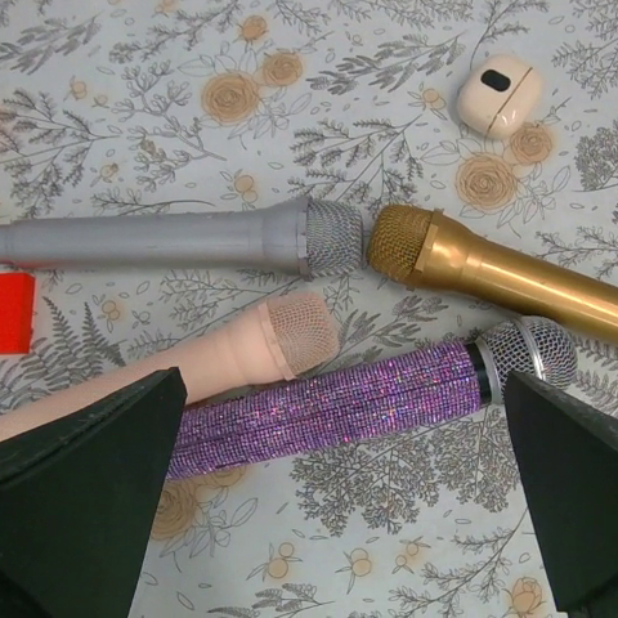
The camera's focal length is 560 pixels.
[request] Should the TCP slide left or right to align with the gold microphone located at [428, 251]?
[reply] Right.
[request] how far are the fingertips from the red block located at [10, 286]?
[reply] 28.7 cm.
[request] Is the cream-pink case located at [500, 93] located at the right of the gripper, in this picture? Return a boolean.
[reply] True
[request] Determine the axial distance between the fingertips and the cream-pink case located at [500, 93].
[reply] 24.6 cm.
